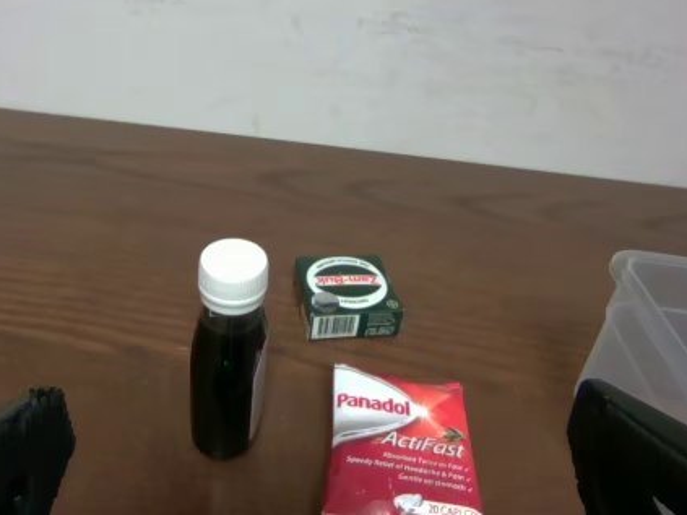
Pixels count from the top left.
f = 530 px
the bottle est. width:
3.3cm.
